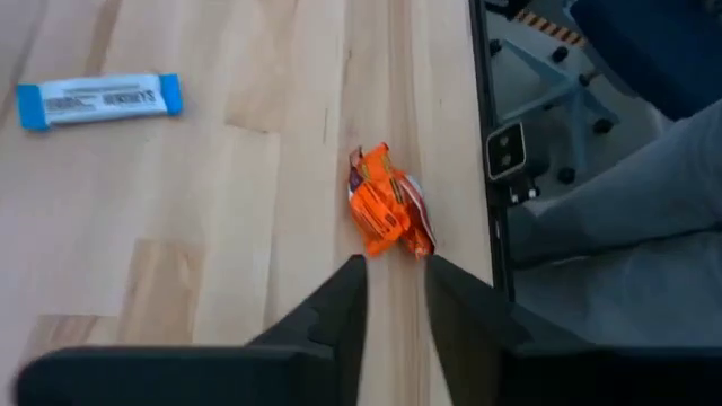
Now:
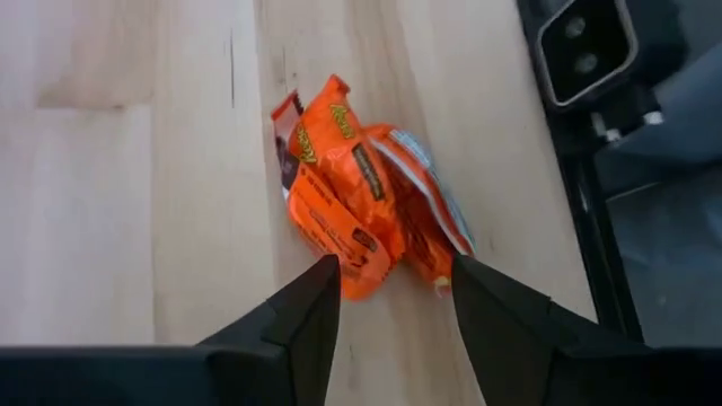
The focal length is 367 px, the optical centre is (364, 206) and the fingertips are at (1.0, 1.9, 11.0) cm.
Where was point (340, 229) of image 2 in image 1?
[379, 213]
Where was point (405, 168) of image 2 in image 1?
[411, 194]
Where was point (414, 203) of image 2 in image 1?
[412, 211]
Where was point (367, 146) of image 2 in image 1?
[396, 179]
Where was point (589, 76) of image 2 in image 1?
[506, 165]
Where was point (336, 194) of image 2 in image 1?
[379, 197]
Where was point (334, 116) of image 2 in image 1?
[382, 162]
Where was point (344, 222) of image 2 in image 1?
[381, 210]
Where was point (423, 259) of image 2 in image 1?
[411, 238]
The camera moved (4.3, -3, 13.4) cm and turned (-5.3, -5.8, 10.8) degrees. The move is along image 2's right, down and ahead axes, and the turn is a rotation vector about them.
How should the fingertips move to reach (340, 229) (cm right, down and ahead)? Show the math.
Same point in image 1: (379, 213)
Lens distortion: small
With the camera's turn undone = (379, 213) rotated by (5.3, 5.8, -10.8) degrees = (414, 173)
Shift in x = 414 - 340 = 74 px
Pixels from centre = 414 - 364 = 50 px
Depth = (focal length * move right - pixels from centre * move ahead) / shift = (367 * 4.3 - 50 * 13.4) / 74 = (1578.1 - 670) / 74 = 908.1 / 74 = 12.3 cm
Right of the camera = (x - centre x) * depth / focal length = (340 - 364) * 12.3 / 367 = -0.8 cm
Down from the camera = (y - centre y) * depth / focal length = (229 - 206) * 12.3 / 367 = 0.8 cm
Offset = (right, down, depth) - fingertips = (-0.8, 0.8, 12.3) - (1.0, 1.9, 11.0) = (-1.8, -1.1, 1.3) cm
Would closing now pinch that exact spot? no
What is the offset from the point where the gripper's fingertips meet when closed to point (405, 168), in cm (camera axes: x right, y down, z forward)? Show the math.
Same point in image 1: (411, 194)
Lens distortion: small
With the camera's turn undone = (411, 194) rotated by (5.3, 5.8, -10.8) degrees = (443, 147)
Shift in x = 443 - 405 = 38 px
Pixels from centre = 443 - 364 = 79 px
Depth = (focal length * move right - pixels from centre * move ahead) / shift = (367 * 4.3 - 79 * 13.4) / 38 = (1578.1 - 1058.6) / 38 = 519.5 / 38 = 13.7 cm
Right of the camera = (x - centre x) * depth / focal length = (405 - 364) * 13.7 / 367 = 1.5 cm
Down from the camera = (y - centre y) * depth / focal length = (168 - 206) * 13.7 / 367 = -1.4 cm
Offset = (right, down, depth) - fingertips = (1.5, -1.4, 13.7) - (1.0, 1.9, 11.0) = (0.5, -3.3, 2.7) cm
Would closing now pinch that exact spot? no
